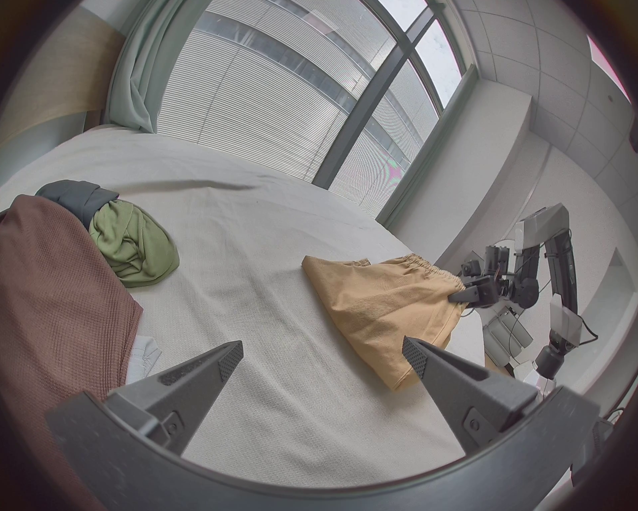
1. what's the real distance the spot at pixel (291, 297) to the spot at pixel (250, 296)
6.1 cm
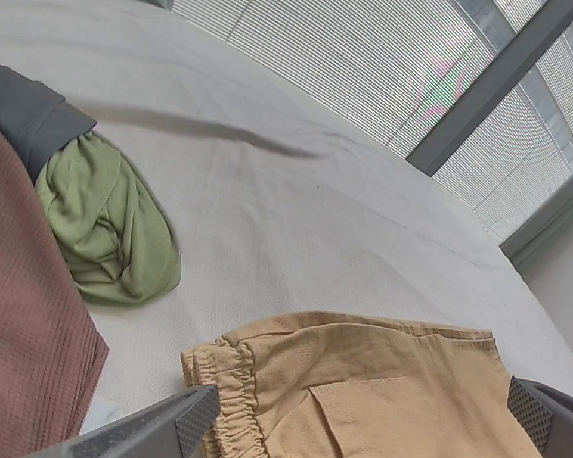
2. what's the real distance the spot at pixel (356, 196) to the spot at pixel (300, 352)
42.2 cm
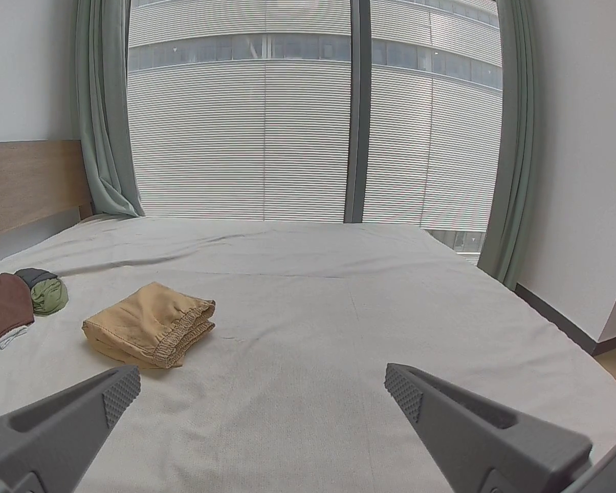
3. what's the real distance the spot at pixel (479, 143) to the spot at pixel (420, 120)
41.4 cm
